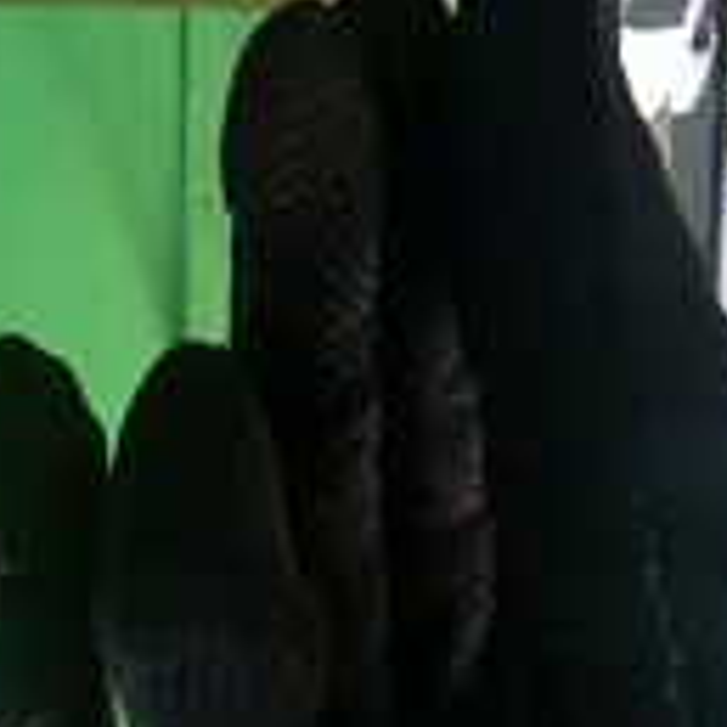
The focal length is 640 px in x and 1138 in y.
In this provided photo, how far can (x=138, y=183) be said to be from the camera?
106.6 centimetres

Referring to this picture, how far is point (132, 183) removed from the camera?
1.06 meters

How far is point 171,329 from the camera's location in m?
1.13

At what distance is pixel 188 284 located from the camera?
1.14 m

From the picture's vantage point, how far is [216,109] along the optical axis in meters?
1.17

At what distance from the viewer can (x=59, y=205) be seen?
0.97 meters

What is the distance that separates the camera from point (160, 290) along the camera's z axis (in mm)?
1108

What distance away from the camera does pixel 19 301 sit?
0.94 metres

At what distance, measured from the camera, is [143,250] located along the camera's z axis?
107.8 centimetres
